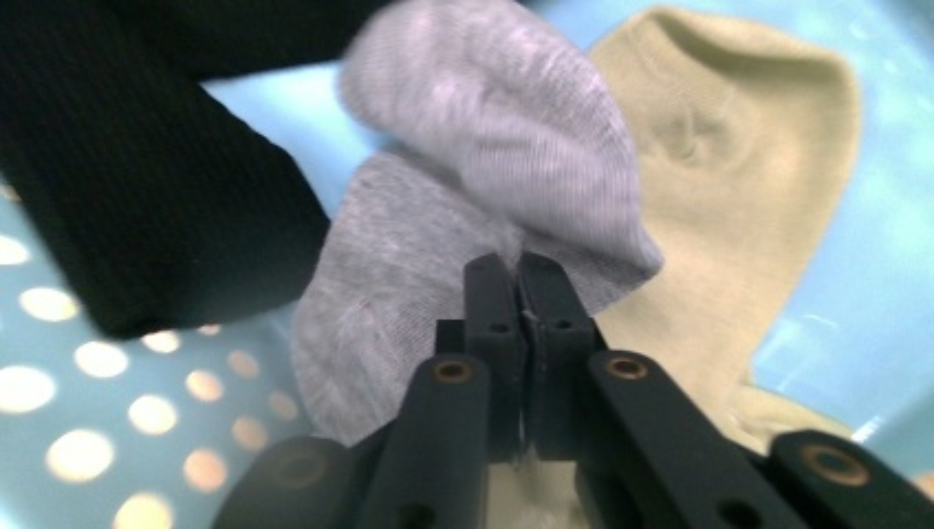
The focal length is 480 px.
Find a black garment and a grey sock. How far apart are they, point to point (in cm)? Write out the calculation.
Black garment: pixel (172, 208), depth ~ 11.8 cm
Grey sock: pixel (465, 78), depth ~ 9.7 cm
Offset in the image plane ~ 7.7 cm
Depth offset = 11.8 - 9.7 = 2.1 cm
Total distance = sqrt(offset in the image plane**2 + depth offset**2) = sqrt(7.7**2 + 2.1**2) = 8.0 cm
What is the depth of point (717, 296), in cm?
12.2
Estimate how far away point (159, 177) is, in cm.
12.0
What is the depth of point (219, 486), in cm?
9.4
